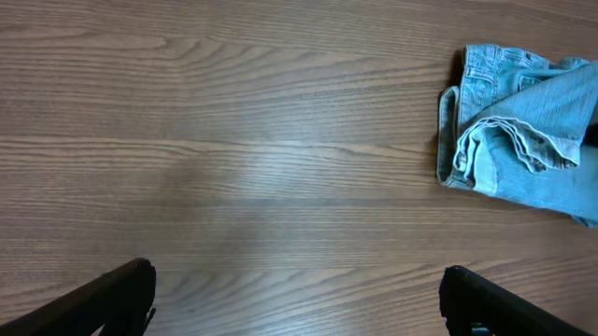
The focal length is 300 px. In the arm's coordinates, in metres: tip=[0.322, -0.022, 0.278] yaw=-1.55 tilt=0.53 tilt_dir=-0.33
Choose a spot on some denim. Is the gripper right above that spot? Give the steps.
Denim: at (518, 112)
Spot straight below the gripper: (253, 204)
Error right in the image ~ 0.352 m
Error up in the image ~ 0.125 m
Image right, in the arm's axes = (cos(yaw), sin(yaw)) = (cos(-1.55), sin(-1.55)) = (0.021, -1.000)
Image up, in the arm's axes = (-sin(yaw), cos(yaw)) = (1.000, 0.021)
Move = error right * image right + error up * image up = 0.352 * (0.021, -1.000) + 0.125 * (1.000, 0.021) = (0.132, -0.349) m
New position = tip + move = (0.322, -0.022) + (0.132, -0.349) = (0.454, -0.371) m
Length of the move = sqrt(0.132**2 + (-0.349)**2) = 0.373 m
Lined up (within 0.02 m)? 0.373 >= 0.02, so no
